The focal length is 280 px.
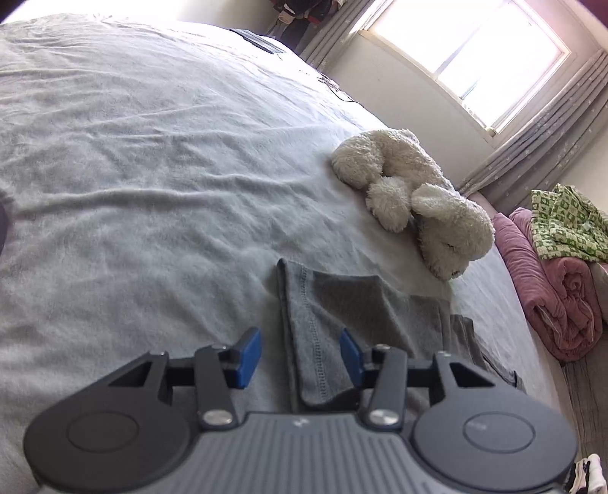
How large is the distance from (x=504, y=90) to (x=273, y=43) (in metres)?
2.022

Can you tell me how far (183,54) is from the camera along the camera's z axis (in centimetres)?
40.3

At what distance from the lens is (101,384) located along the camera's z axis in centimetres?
6.2

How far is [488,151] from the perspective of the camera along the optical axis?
1.824 m

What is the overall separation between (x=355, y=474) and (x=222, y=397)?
0.040 m

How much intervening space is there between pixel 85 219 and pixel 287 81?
2.432ft

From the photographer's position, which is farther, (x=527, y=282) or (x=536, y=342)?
(x=527, y=282)

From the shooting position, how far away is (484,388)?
63 millimetres

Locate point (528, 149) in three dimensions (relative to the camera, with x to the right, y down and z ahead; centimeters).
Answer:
(180.0, -92.9, 154.6)

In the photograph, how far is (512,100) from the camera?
160.8cm

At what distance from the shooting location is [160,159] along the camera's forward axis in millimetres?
198

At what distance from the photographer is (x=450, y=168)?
6.630 ft

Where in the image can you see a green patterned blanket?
[562,224]

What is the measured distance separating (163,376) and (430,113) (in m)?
2.459

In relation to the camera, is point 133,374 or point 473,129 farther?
point 473,129

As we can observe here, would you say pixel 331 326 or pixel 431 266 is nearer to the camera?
pixel 331 326

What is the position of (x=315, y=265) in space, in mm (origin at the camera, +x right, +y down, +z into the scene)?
(13, -1, 232)

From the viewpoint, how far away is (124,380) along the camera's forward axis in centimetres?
7.1
